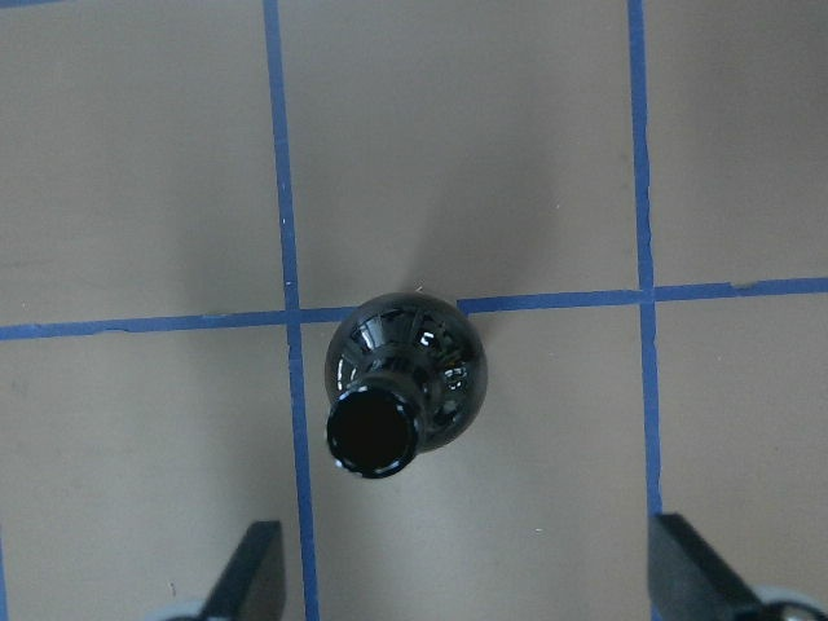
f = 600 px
**Question:** How far is the bottle beyond where the jaws currently end, along the gripper axis? Use cm. Leave out the unit.
**Answer:** 1.7

**Question:** to point at the bottle how must the gripper move in left right and up down
Use cm. Leave out the unit. Positive means right and down.
**Answer:** [-1.5, -3.5]

